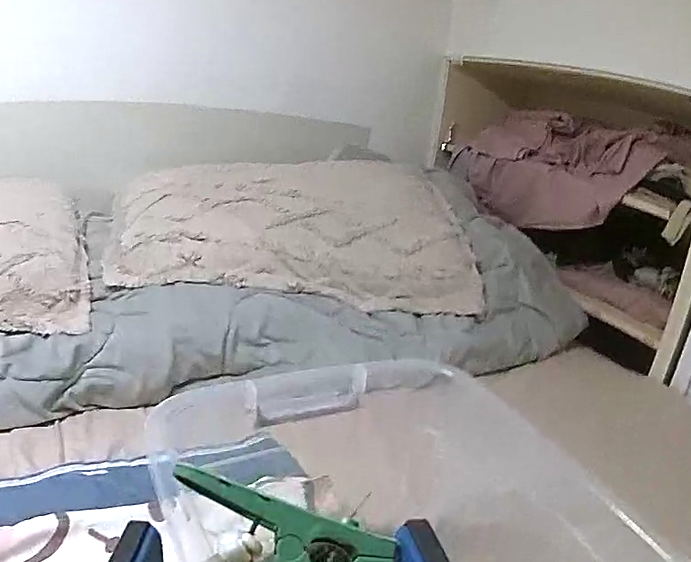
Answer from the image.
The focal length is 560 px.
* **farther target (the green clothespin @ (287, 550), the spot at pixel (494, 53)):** spot at pixel (494, 53)
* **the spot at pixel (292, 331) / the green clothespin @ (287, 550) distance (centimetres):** 76.6
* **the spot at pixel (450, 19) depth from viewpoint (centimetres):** 147.1
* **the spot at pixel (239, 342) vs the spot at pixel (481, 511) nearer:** spot at pixel (481, 511)
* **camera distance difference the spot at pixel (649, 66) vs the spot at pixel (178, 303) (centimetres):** 21.1
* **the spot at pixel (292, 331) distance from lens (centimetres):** 86.4
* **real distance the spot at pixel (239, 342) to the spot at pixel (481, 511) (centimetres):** 48.3
